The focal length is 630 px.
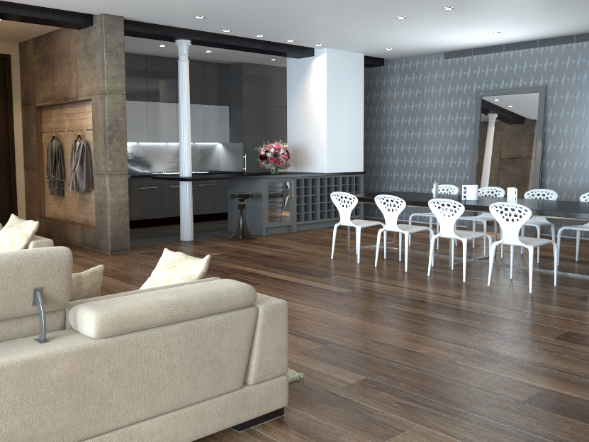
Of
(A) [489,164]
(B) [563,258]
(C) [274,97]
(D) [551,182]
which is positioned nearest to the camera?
(B) [563,258]

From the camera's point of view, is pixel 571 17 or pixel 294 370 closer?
pixel 294 370

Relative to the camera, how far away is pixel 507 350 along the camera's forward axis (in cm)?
416

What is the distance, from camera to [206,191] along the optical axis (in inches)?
458

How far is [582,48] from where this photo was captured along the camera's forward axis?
29.4 ft

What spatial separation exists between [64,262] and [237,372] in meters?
0.94

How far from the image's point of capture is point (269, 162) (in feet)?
33.0

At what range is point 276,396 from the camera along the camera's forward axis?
3.11 metres

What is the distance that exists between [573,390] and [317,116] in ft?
25.2

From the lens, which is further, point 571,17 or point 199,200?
point 199,200

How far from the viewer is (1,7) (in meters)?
7.19

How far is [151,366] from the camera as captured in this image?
2.63 m

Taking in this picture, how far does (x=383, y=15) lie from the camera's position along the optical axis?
776 centimetres

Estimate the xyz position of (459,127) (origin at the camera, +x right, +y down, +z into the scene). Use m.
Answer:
(2.81, -1.59, 10.61)

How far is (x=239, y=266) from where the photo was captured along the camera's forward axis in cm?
723

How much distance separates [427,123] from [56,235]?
6.42 metres

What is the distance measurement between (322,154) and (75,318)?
8210 millimetres

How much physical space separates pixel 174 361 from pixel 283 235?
23.5 ft

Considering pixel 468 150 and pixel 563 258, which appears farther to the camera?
pixel 468 150

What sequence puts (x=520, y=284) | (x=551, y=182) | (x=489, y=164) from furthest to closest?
(x=489, y=164) > (x=551, y=182) > (x=520, y=284)

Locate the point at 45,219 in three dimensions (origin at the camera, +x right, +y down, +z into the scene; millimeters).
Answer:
(-3742, -24, 9551)

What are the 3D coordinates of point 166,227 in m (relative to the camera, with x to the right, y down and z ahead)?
(-2.21, 0.11, 10.91)

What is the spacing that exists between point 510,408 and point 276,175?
6.88 m
